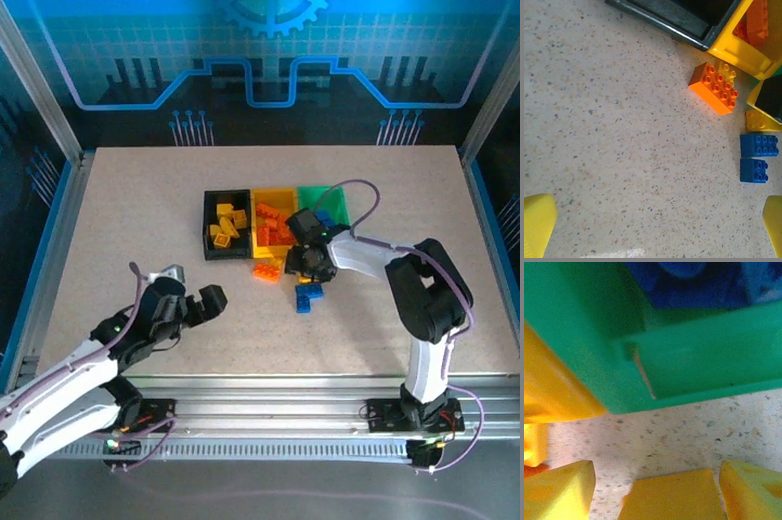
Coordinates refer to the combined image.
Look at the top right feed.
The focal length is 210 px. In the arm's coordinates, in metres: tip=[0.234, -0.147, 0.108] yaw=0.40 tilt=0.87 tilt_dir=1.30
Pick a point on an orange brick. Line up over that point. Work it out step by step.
Orange brick: at (715, 87)
Spot straight below the gripper: (588, 186)
Error right in the image ≈ 0.132 m
Error up in the image ≈ 0.107 m
Image right, in the arm's axes = (cos(yaw), sin(yaw)) = (cos(0.40), sin(0.40)) = (0.921, 0.389)
Image up, in the arm's axes = (-sin(yaw), cos(yaw)) = (-0.389, 0.921)
Move = error right × image right + error up × image up = 0.132 × (0.921, 0.389) + 0.107 × (-0.389, 0.921) = (0.080, 0.150) m
Goal = tip + move = (0.234, -0.147) + (0.080, 0.150) = (0.314, 0.003) m
Length of the move = √(0.080² + 0.150²) = 0.170 m
Lined up before moving (within 0.02 m)? 0.170 ≥ 0.02, so no
